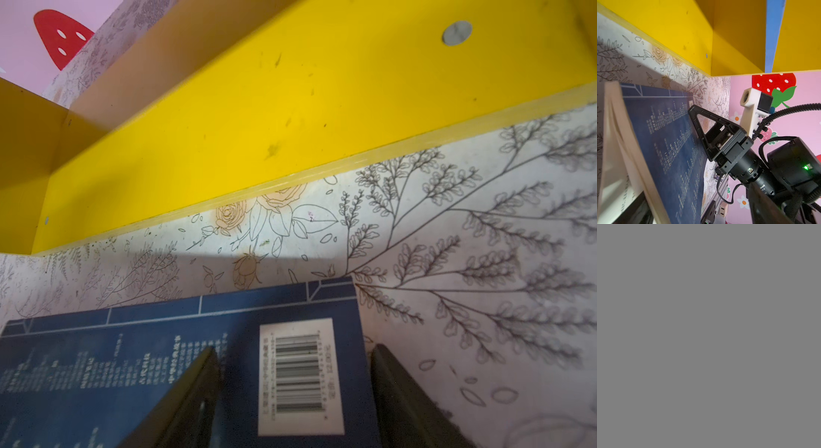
### gripper to the cover at pixel (x=665, y=145): go left or go right?
I'd say left.

### How far forward of the tool tip is the cover at pixel (x=665, y=145), along the tool axis? Report lengths in cm. Round it.
Approximately 3 cm.

### vertical offset, wrist-cam image, gripper line to the cover at pixel (x=665, y=145)
Report lengths in cm. Round it.
It's 2 cm up.

